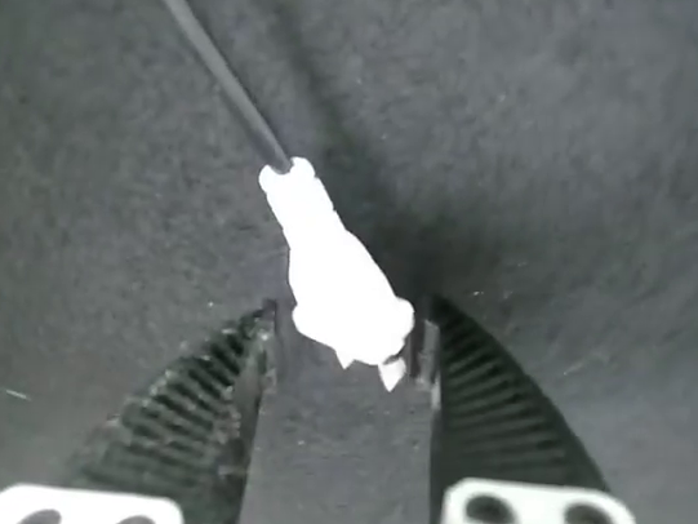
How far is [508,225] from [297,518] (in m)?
0.111

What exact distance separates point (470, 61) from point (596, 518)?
6.9cm

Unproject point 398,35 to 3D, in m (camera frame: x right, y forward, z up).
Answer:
(0.008, 0.094, 0.037)

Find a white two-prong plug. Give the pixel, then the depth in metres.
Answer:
(337, 283), 0.112 metres

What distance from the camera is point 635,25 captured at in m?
0.092

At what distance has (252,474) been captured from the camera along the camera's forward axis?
6.40 inches

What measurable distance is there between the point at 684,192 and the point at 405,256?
0.170ft

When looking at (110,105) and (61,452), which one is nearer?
(110,105)

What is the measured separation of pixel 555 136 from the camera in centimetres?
10.3

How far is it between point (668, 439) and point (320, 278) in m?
0.099

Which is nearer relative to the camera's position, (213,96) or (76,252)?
(213,96)

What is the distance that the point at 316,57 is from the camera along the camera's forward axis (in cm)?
9.6

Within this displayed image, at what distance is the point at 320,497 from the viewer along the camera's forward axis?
16.7cm

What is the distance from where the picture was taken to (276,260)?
0.396ft

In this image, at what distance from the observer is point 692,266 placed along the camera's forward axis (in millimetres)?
119

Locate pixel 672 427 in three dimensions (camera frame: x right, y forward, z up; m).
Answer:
(0.078, 0.146, -0.040)

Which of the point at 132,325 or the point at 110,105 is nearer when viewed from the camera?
the point at 110,105

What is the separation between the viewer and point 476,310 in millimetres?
127
